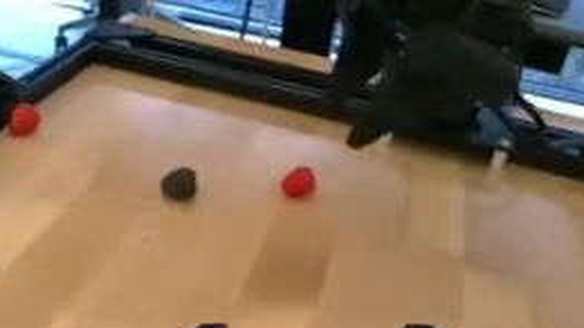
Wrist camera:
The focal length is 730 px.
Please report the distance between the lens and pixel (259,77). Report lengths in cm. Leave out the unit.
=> 76.2
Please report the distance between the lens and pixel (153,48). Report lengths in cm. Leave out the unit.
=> 79.1
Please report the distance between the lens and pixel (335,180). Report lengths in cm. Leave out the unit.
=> 62.0
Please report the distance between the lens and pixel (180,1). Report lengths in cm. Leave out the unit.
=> 300.0
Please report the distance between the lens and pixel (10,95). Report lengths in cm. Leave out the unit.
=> 61.1
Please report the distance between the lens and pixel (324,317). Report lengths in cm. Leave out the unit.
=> 45.5
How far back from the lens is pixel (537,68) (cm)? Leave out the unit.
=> 91.8
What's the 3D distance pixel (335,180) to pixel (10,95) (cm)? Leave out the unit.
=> 28.6
